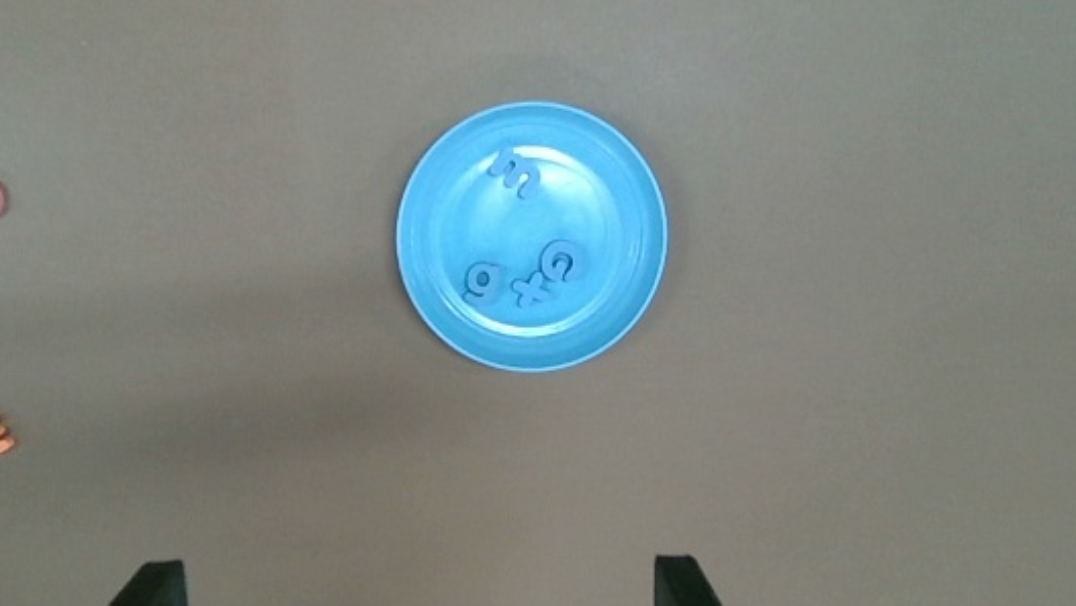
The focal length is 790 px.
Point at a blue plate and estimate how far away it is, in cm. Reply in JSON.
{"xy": [602, 199], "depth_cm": 59.3}
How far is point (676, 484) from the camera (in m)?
0.631
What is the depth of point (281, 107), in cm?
58.7
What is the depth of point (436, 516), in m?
0.636
